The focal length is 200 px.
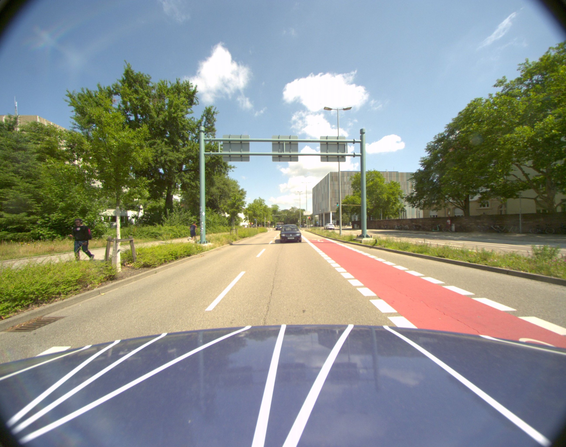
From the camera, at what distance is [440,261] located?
23.4 feet

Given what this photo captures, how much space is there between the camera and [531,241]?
643 inches

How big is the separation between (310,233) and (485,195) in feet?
73.4

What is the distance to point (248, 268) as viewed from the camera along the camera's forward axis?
7576 millimetres

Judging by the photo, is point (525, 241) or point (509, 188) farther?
point (509, 188)

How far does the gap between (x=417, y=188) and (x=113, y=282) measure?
3364cm

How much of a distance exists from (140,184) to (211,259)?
4.55m

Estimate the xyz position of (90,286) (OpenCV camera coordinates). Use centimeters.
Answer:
(-487, 152, 499)

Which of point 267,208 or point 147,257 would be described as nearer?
point 147,257

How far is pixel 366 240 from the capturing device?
42.2ft

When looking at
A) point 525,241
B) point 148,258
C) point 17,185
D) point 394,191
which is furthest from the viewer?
point 394,191

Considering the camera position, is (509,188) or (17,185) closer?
(17,185)

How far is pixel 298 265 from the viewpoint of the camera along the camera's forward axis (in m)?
7.76

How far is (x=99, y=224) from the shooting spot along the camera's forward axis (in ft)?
46.2

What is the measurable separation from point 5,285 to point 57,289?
71 centimetres

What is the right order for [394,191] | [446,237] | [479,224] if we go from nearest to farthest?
1. [446,237]
2. [479,224]
3. [394,191]

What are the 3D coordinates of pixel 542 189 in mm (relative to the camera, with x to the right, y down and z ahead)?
(29513, -4124, 22716)

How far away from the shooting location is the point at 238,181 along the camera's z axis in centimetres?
5638

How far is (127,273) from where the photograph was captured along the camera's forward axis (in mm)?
6599

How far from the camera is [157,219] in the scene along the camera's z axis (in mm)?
22264

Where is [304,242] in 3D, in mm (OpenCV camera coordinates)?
(1668, 1408, 16322)

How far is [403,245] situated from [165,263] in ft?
36.7

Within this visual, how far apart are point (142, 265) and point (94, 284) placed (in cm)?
163
